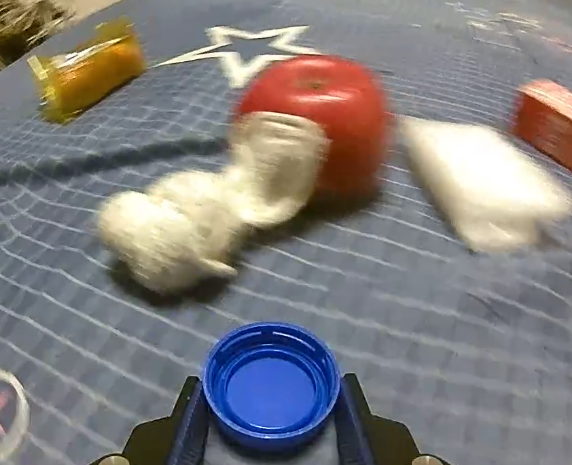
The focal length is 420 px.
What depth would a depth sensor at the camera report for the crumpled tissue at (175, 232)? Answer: Looks like 14 centimeters.
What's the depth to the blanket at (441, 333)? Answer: It's about 14 centimeters away.
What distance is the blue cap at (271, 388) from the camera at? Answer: Looks like 12 centimeters.
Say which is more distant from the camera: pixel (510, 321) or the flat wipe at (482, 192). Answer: The farther one is the flat wipe at (482, 192).
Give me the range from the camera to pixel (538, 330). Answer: Looks like 14 centimeters.
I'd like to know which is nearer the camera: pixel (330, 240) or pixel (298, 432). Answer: I'd say pixel (298, 432).
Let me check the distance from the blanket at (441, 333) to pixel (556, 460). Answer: It's about 7 centimeters.
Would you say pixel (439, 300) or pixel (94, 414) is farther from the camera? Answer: pixel (439, 300)
